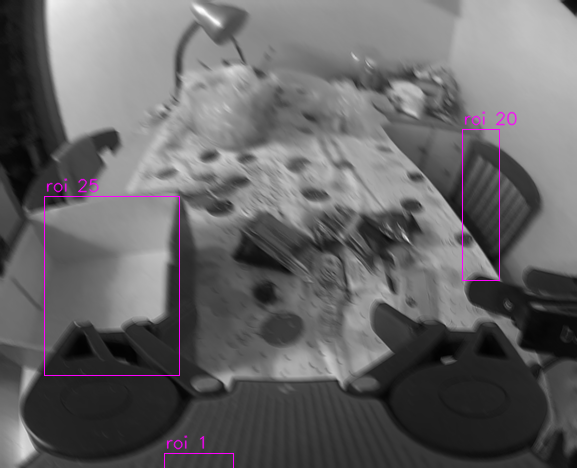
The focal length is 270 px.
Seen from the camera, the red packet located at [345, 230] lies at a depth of 34.9 centimetres.
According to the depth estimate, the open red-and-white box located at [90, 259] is 35.3 centimetres from the camera.
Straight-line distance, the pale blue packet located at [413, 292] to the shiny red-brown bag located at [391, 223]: 10.8 centimetres.
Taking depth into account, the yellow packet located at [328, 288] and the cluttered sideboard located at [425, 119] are 90.2 centimetres apart.
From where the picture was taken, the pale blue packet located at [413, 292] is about 33.5 centimetres away.
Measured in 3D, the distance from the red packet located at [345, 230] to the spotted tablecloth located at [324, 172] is 24.1 centimetres.
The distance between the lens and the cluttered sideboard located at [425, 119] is 87.2 centimetres.
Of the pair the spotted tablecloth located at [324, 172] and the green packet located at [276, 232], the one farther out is the spotted tablecloth.
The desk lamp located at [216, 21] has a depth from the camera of 54.7 centimetres.
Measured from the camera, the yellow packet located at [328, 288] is 33.4 centimetres away.
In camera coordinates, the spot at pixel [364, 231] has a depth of 37.0 centimetres.
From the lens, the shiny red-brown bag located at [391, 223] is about 38.3 centimetres away.
